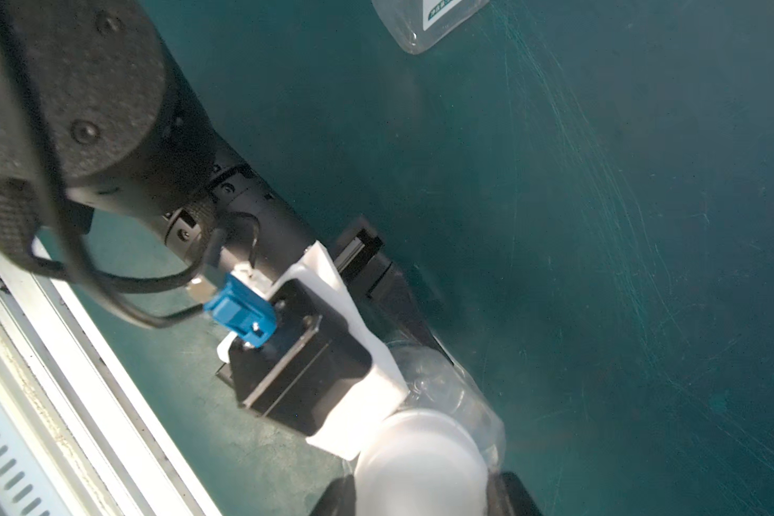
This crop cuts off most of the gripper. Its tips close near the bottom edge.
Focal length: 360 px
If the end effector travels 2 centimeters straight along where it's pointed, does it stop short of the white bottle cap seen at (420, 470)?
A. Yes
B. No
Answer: B
